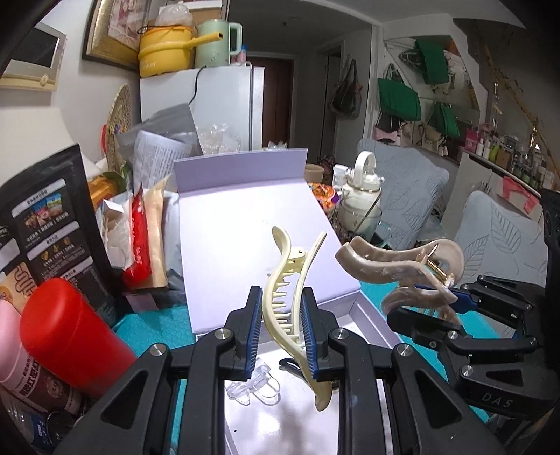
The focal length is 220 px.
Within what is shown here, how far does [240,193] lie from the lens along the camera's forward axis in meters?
0.33

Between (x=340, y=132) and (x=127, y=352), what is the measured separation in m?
2.47

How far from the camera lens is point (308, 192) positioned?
0.36m

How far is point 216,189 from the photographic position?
0.33 m

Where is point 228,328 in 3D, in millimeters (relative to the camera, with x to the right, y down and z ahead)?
(-21, 38, 83)

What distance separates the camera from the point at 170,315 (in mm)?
270

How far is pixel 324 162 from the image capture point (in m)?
2.32

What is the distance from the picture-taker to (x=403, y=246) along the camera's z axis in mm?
616

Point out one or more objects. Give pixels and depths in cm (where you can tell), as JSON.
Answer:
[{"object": "red canister", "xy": [67, 329]}, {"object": "clear small clip", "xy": [254, 385]}, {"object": "dark clip", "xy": [292, 366]}, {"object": "box lid", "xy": [252, 224], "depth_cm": 30.2}, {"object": "open lilac box", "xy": [364, 312], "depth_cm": 26.7}]

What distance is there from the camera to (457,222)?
3.924ft

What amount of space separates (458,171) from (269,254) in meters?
1.72

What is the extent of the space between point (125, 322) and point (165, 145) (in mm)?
313

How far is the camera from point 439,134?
1.63 metres

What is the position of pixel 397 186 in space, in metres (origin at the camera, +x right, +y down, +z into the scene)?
(0.422, -0.181, 0.666)

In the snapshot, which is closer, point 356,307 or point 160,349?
point 160,349

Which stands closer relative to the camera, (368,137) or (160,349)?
(160,349)

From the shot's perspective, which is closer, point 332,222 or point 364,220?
point 364,220

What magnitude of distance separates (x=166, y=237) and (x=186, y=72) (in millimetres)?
711
